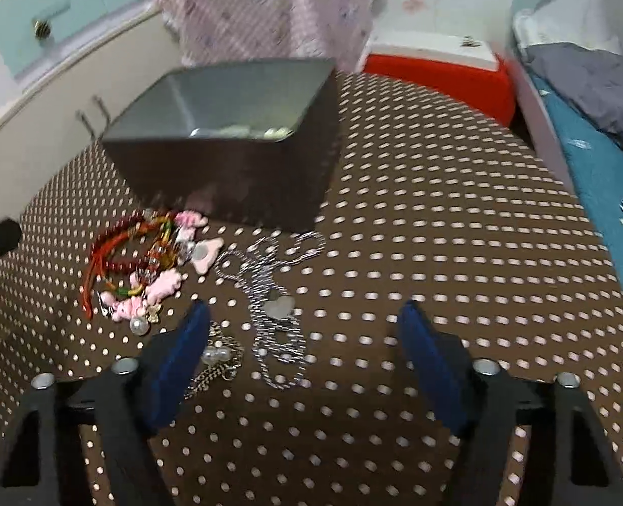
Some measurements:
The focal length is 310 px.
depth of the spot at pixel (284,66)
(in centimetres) roughly 18.1 cm
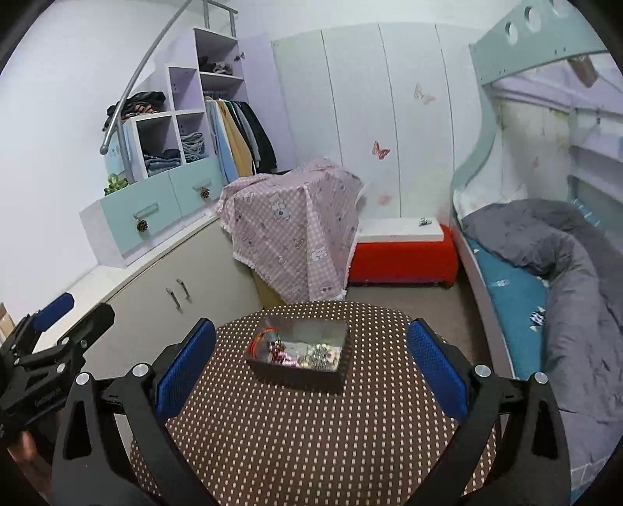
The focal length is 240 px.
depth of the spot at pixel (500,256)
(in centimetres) roughly 88.3 cm
